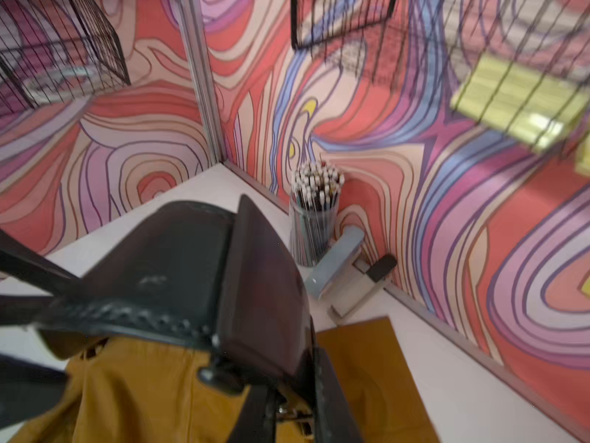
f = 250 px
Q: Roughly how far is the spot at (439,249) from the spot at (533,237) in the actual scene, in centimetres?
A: Close to 11.8 centimeters.
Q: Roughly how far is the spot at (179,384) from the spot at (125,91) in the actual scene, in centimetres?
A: Close to 51.9 centimeters.
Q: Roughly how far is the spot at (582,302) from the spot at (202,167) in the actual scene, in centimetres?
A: Close to 78.4 centimeters.
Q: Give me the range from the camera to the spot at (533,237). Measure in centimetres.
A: Estimated at 30.7 centimeters.
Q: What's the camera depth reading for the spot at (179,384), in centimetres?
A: Somewhere near 36.7 centimeters.
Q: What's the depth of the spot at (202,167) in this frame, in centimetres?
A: Estimated at 71.3 centimeters.
